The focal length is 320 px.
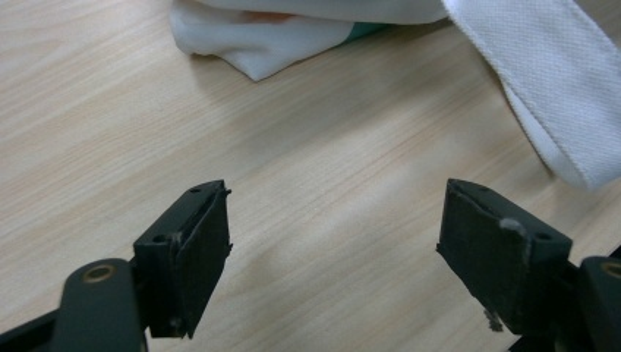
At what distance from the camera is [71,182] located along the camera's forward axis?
0.141 meters

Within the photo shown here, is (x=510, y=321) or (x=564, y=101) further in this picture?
(x=564, y=101)

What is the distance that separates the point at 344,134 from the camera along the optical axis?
149mm

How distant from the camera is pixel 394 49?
0.557 ft

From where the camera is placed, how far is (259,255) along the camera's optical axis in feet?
0.415

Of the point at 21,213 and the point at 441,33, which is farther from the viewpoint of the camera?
the point at 441,33

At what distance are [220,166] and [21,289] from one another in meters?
0.089

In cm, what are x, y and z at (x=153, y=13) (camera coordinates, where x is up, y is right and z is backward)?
(9.5, -9.3, -18.5)

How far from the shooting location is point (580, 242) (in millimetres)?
125

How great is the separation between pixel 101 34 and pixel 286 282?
173 millimetres

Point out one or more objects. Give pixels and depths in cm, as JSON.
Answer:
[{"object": "bag", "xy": [293, 37], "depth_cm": 15.6}]

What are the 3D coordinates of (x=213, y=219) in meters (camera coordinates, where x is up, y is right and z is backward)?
(-0.012, -0.026, -0.085)

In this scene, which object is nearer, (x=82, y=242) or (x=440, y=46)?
(x=82, y=242)

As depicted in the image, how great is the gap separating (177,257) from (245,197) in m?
0.071

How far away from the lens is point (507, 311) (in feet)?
0.201

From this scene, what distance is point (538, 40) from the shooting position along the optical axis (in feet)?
0.301

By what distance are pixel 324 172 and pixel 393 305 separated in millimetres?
60

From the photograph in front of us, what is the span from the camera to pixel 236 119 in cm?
15.3
